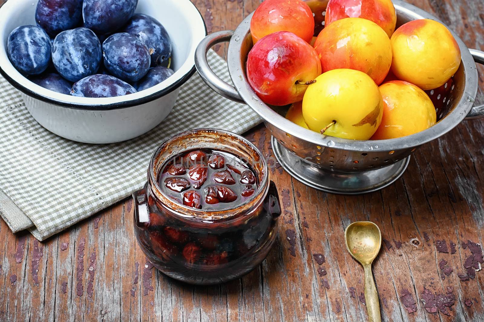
<question>Which sits in front relative to the camera, the colander base or the red and yellow plum at [282, 68]?</question>
<answer>The red and yellow plum.</answer>
<question>Which is the more faraway one, the spoon bowl at [363, 241] or the glass jar?</question>
<answer>The spoon bowl.</answer>
<question>Determine whether the blue plum at [101, 87] is located at a distance greater than 300 mm from the camera.</question>
<answer>Yep.</answer>
<question>What's the z-distance of the yellow plum at [343, 104] from the camera, in millimetres? Roughly is fine.</question>
<answer>446 mm.</answer>
<question>For the log: distance between the red and yellow plum at [282, 68] and the spot at pixel [367, 262], in millimetres? Roughly is fine.</question>
<answer>149 mm.</answer>
<question>What's the distance from my viewpoint to the spot at pixel [42, 54], in millimetres? Roughly is fine.</question>
<answer>532 mm.</answer>
